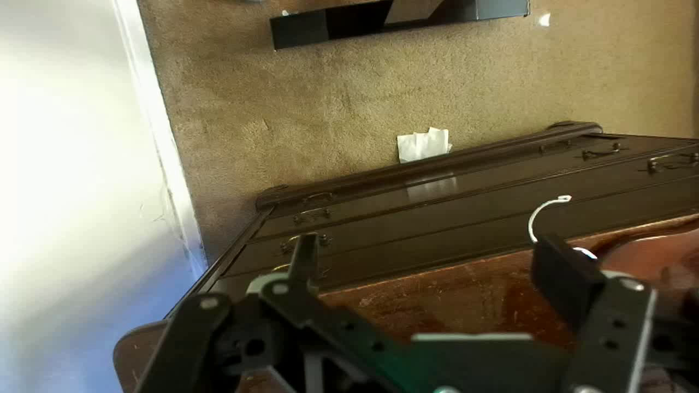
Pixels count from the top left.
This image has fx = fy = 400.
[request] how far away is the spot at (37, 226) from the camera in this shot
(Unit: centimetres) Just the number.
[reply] 60.8
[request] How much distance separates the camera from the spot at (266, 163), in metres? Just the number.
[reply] 1.095
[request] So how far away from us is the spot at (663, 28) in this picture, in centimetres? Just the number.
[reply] 109.2
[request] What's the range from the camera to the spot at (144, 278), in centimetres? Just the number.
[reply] 85.9
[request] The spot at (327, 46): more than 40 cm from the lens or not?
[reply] Yep
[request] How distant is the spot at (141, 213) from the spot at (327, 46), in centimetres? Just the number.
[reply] 60.7
